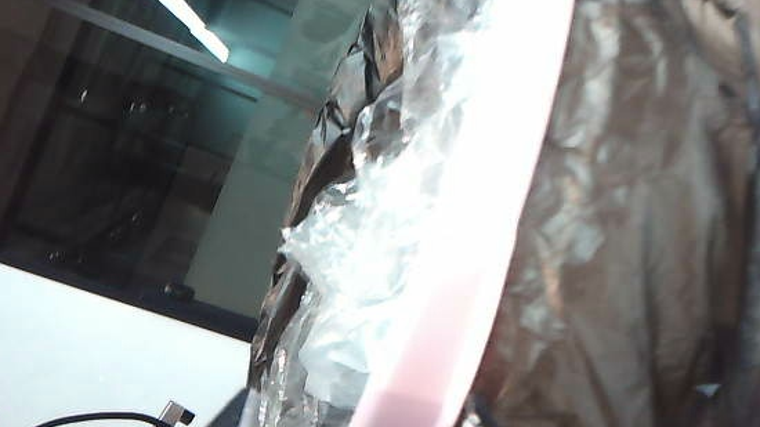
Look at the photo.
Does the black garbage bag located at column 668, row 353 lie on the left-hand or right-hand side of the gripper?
Right for the black garbage bag located at column 668, row 353.
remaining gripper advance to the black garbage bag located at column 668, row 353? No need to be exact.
1 inch.
